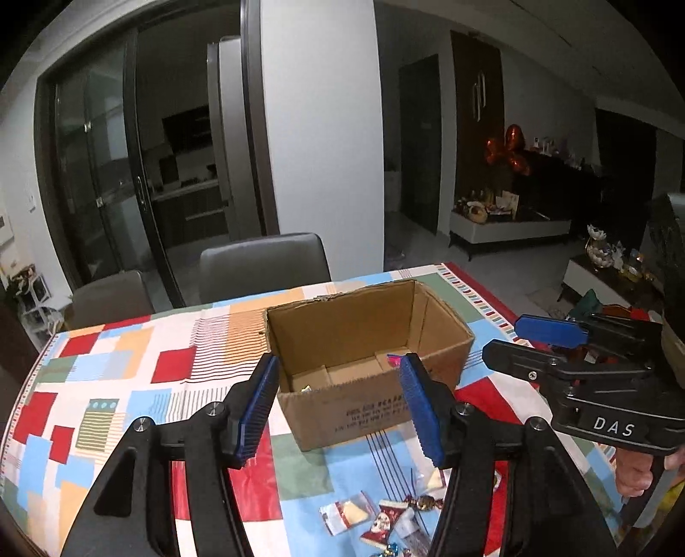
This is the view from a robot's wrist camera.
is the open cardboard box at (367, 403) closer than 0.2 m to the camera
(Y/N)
N
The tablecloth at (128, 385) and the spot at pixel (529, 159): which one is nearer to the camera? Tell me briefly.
Pretty sure it's the tablecloth at (128, 385).
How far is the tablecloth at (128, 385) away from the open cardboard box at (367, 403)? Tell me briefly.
Close to 0.49 m.
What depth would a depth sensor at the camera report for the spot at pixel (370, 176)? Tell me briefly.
Somewhere near 1.30 m.
